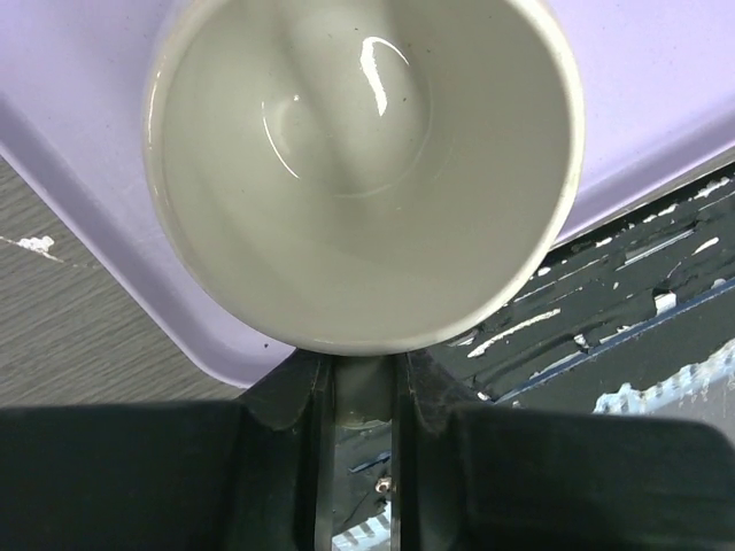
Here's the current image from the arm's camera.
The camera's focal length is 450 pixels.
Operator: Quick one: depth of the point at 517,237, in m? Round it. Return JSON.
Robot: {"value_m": 0.09}
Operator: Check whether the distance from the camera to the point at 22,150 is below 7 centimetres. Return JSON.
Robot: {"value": false}
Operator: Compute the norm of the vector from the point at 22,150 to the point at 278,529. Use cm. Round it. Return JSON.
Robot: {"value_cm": 15}
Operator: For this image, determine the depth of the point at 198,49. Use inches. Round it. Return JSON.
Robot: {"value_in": 3}
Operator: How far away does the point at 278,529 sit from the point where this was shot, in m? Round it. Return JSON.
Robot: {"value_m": 0.06}
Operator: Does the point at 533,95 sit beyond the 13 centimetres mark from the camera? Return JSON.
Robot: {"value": false}
